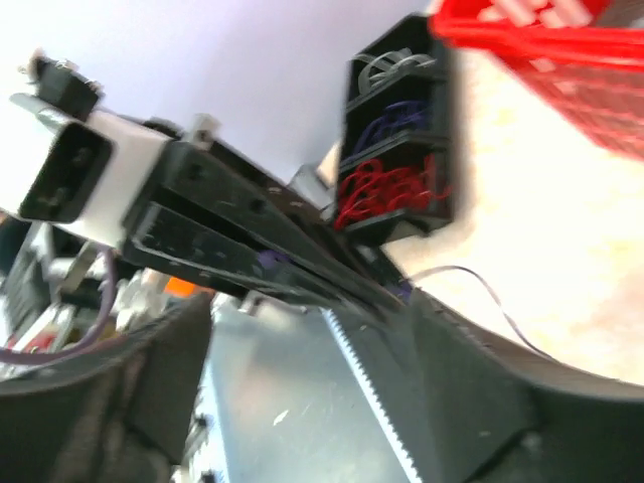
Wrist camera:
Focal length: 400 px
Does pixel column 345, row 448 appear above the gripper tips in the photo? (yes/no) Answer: No.
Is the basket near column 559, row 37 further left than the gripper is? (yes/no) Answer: no
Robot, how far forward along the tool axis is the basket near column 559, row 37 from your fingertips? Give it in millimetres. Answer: Looks like 134 millimetres.
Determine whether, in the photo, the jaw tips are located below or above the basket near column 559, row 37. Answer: In the photo, the jaw tips are below the basket near column 559, row 37.
